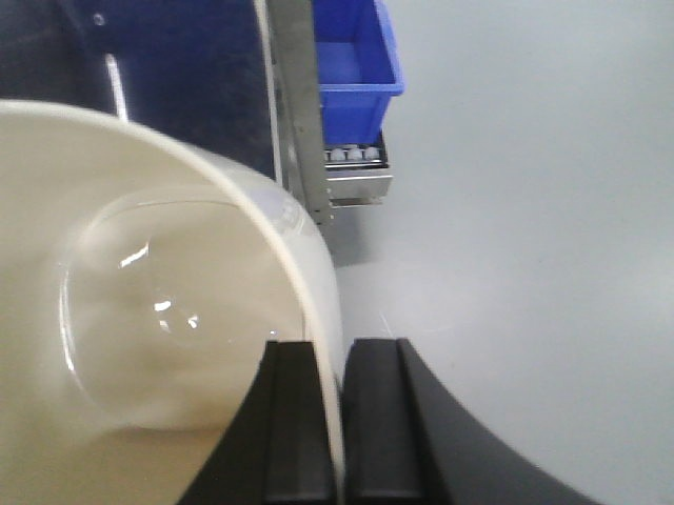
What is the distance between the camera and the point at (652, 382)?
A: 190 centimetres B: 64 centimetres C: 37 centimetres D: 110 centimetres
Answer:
D: 110 centimetres
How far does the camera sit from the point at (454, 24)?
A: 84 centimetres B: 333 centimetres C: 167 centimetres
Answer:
C: 167 centimetres
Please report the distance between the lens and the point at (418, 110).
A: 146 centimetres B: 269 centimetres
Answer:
A: 146 centimetres
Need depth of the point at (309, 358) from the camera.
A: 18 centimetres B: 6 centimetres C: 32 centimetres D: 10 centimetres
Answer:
D: 10 centimetres
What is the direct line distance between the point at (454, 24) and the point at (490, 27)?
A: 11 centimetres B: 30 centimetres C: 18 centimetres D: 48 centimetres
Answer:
A: 11 centimetres
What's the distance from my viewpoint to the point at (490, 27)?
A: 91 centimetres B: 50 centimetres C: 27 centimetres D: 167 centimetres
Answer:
D: 167 centimetres
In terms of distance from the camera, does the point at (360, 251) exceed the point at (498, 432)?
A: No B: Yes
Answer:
B: Yes
